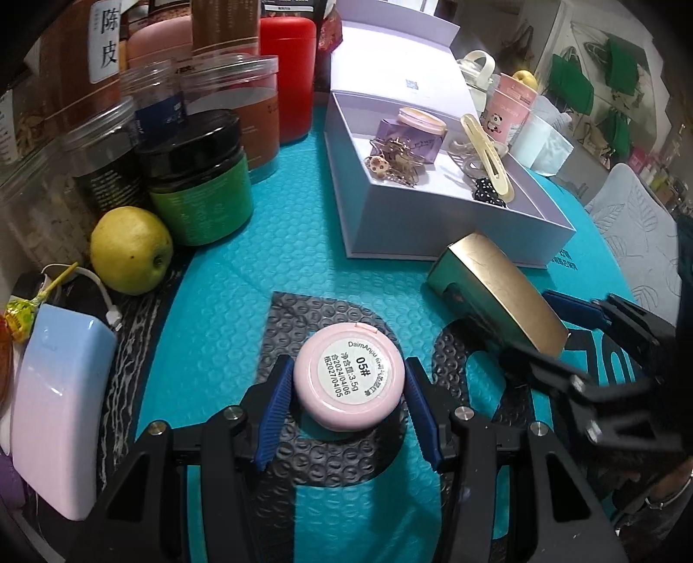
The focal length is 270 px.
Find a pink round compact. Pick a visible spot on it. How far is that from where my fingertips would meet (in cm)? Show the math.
Where the fingertips would meet: pixel (344, 362), depth ≈ 13.1 cm
Pink round compact: pixel (347, 370), depth ≈ 10.4 cm
Forward = object depth - fingertip depth = 10.4 - 13.1 = -2.7 cm
Right of the fingertips ≈ 0.1 cm
Down from the fingertips ≈ -0.4 cm
Straight-line distance = √(forward² + right² + down²) = √((-2.7)² + 0.1² + (-0.4)²) = 2.7 cm
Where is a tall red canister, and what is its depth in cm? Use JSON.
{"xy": [297, 67], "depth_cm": 19.2}
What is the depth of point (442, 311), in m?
0.17
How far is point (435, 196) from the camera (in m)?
0.14
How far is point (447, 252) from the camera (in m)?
0.15
